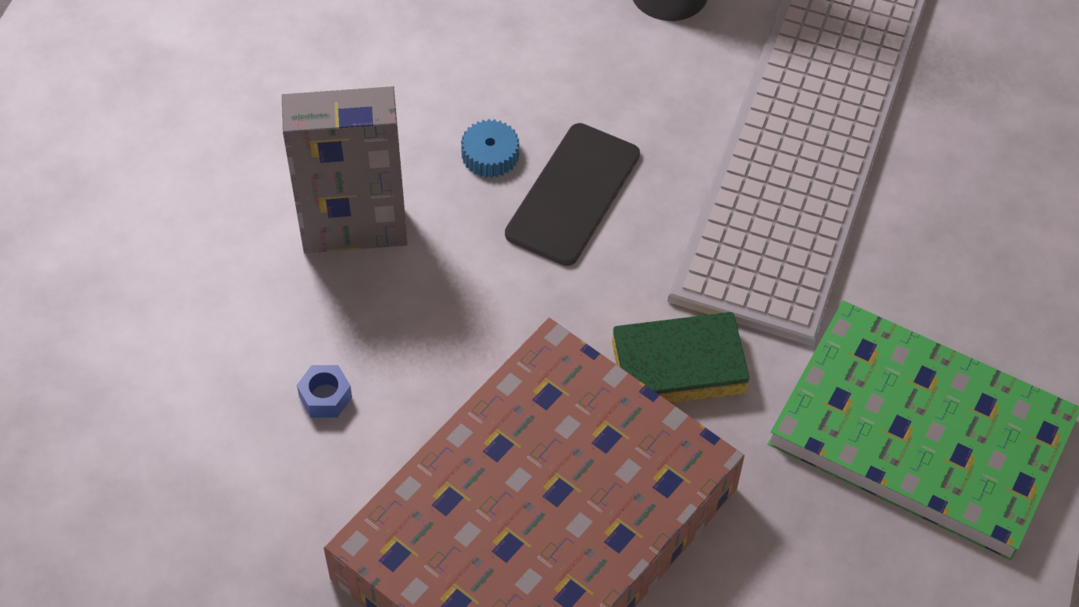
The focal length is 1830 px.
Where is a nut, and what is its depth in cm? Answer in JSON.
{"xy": [322, 378], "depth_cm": 152.1}
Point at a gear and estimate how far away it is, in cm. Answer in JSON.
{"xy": [490, 148], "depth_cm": 164.1}
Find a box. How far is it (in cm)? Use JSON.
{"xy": [345, 168], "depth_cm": 150.3}
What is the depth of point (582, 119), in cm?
168.4
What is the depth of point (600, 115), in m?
1.686
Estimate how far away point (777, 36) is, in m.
1.722
